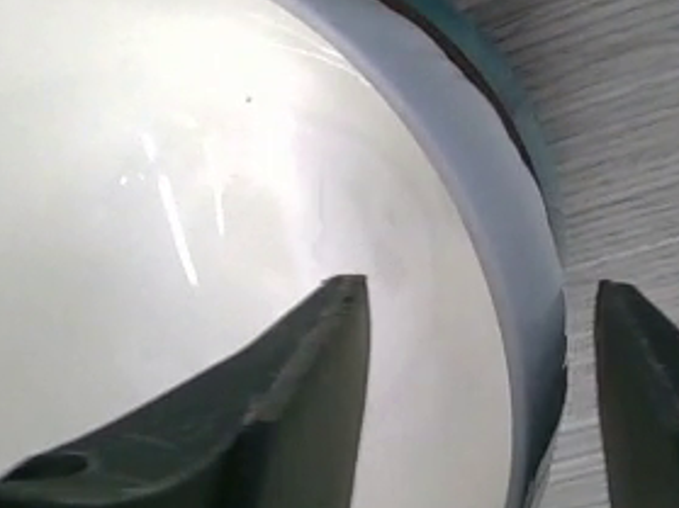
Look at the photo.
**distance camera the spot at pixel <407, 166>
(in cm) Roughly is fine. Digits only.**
18

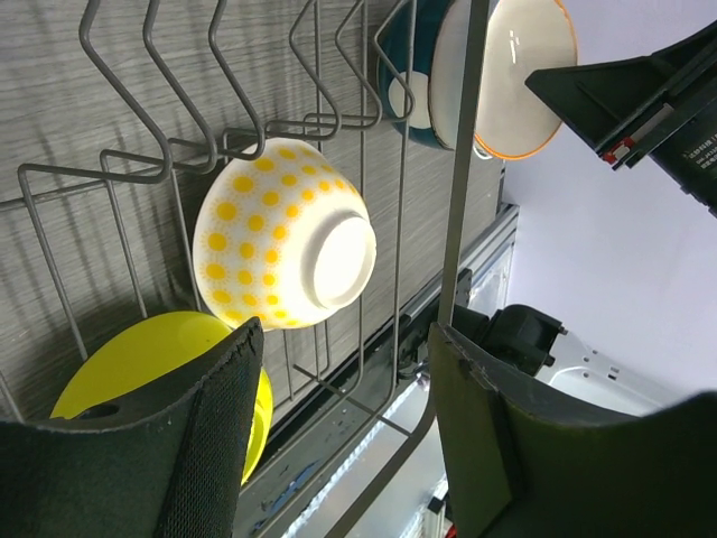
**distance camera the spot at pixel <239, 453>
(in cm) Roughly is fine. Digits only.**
11

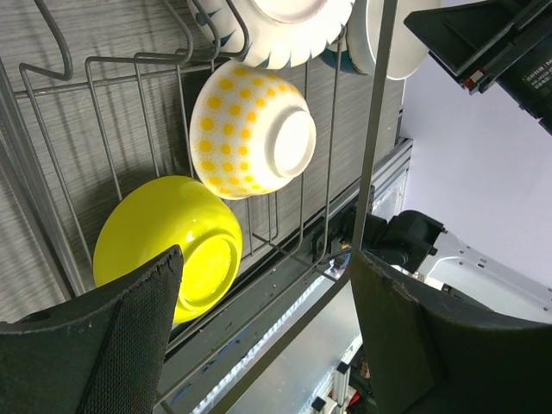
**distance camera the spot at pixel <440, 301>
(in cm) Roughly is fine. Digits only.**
8

